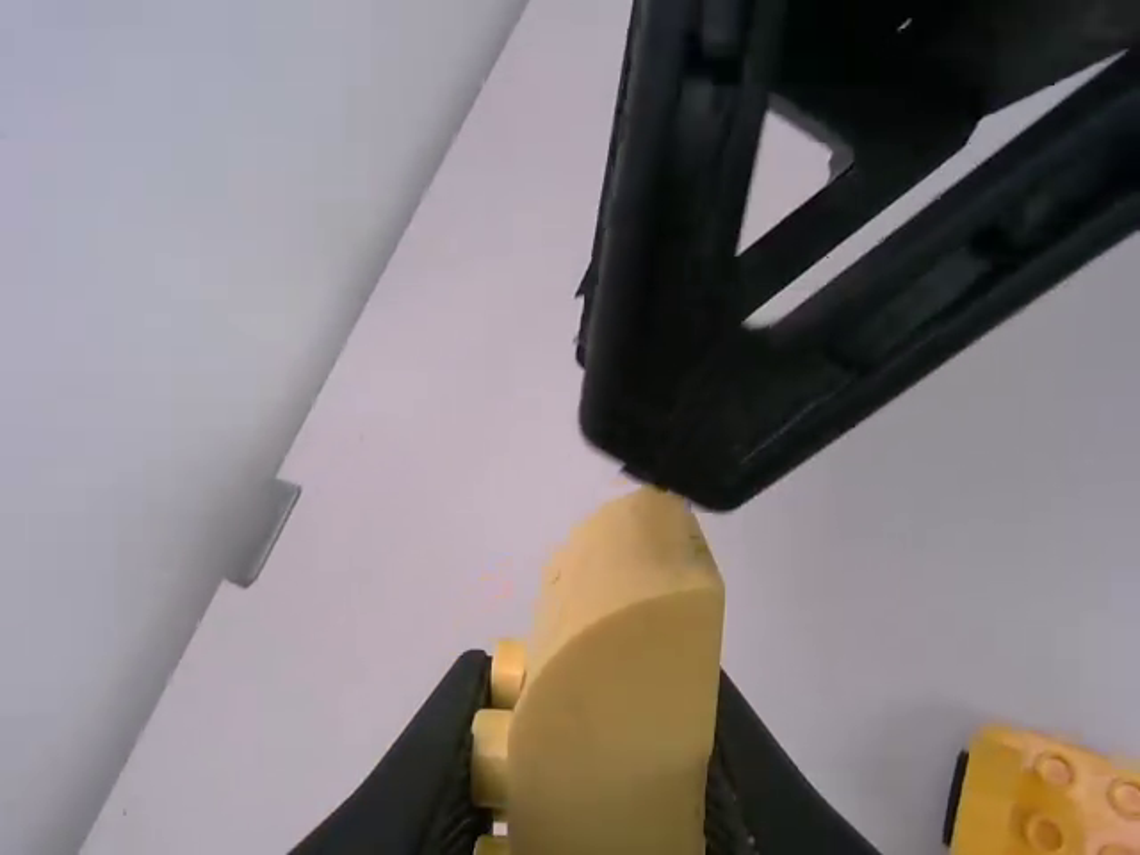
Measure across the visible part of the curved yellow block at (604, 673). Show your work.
Real size ≈ 1.9 cm
Endpoints: (528, 667), (716, 683)
Size in the image = √((716 − 528)² + (683 − 667)²) = 189 px
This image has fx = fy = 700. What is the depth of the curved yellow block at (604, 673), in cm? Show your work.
Distance = focal length × real size / size in the image = 700 × 1.9 / 189 = 7.0 cm
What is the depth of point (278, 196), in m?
0.443
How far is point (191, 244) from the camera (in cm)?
40.4
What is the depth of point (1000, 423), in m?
0.250
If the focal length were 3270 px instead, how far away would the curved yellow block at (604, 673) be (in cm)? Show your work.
Distance = focal length × real size / size in the image = 3270 × 1.9 / 189 = 32.9 cm
